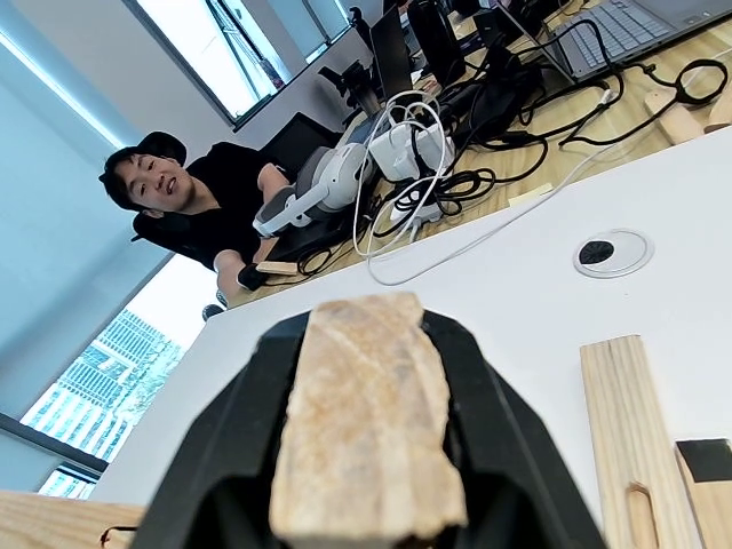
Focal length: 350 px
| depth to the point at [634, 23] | 537 millimetres |
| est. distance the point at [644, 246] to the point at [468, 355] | 301 millimetres |
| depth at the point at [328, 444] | 62 millimetres |
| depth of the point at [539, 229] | 368 millimetres |
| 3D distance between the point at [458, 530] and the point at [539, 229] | 373 millimetres |
